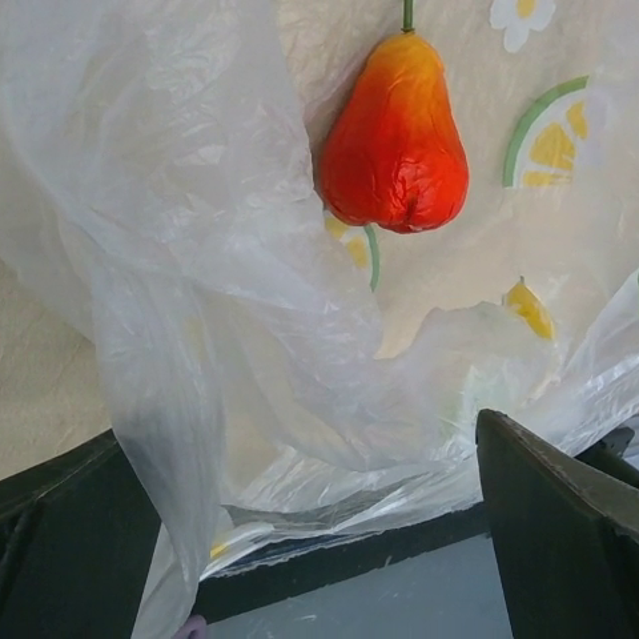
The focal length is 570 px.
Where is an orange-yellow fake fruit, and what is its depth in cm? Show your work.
Location: (392, 159)
Edges: (366, 64), (407, 232)
Size in the image = √((407 − 366)² + (232 − 64)²) = 173 px
Real size ≈ 6.7 cm
Depth = focal length × real size ÷ size in the image = 570 × 6.7 ÷ 173 = 22.1 cm
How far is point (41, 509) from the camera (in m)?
0.08
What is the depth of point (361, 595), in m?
0.46
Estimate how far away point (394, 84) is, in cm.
21.3
